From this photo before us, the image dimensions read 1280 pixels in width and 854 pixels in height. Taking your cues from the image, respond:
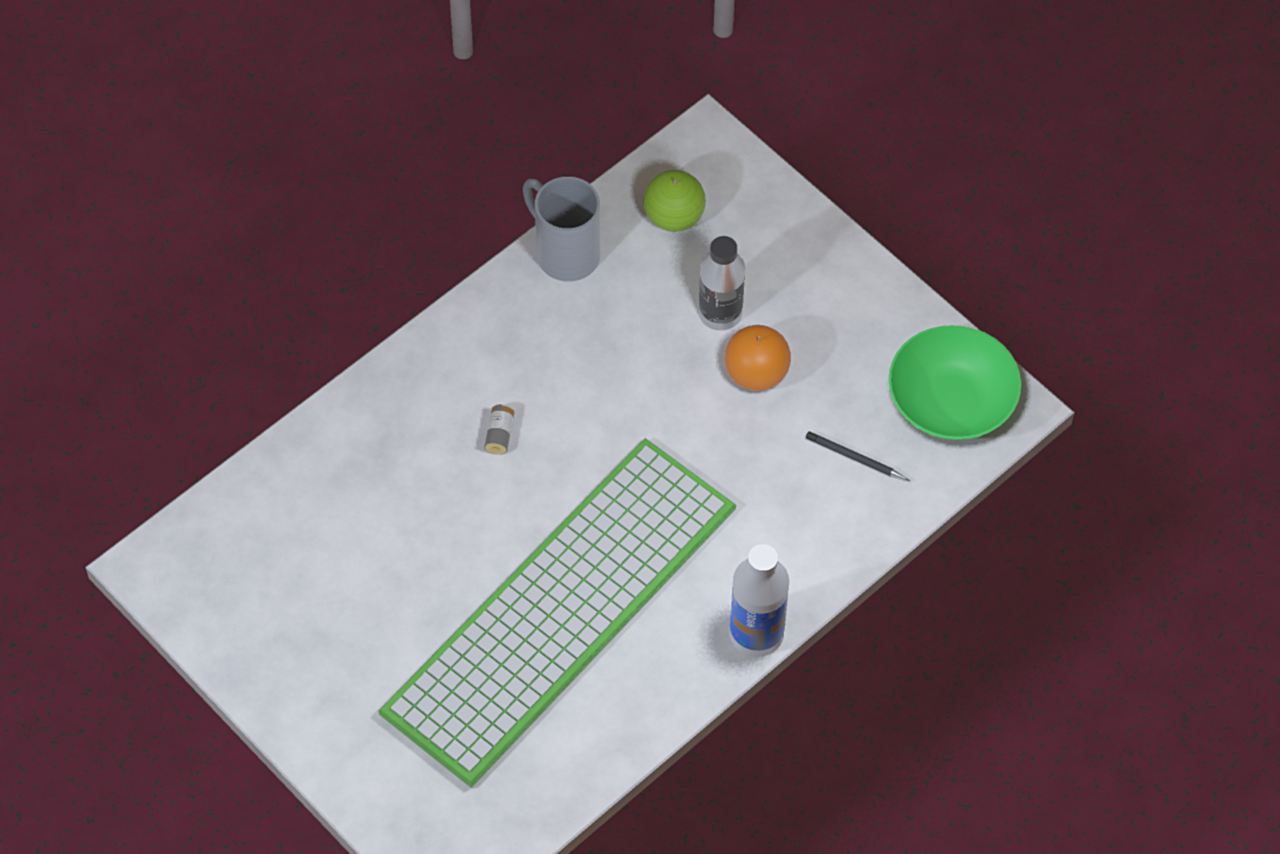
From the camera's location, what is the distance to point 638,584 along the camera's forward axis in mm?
3494

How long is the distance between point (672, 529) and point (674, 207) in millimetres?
394

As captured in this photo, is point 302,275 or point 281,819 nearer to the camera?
point 281,819

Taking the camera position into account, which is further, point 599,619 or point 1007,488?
point 1007,488

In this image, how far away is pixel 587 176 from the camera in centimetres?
462.9

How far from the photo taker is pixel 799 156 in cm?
464.9

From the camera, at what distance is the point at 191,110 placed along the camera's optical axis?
15.361ft

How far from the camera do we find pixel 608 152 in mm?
4650

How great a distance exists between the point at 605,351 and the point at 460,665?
42.7 cm

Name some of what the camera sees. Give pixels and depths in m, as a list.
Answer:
- battery [499, 429]: 3.579 m

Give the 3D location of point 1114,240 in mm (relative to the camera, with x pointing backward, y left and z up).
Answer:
(-4581, -666, 262)

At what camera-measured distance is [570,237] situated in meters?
3.628

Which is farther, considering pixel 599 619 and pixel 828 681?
pixel 828 681

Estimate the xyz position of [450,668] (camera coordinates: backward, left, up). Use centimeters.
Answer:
(-344.6, 20.0, -25.5)

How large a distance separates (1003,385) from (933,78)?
1.192m

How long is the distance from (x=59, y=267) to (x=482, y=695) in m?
1.386

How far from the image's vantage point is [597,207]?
3632 mm

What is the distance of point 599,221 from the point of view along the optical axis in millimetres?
3653
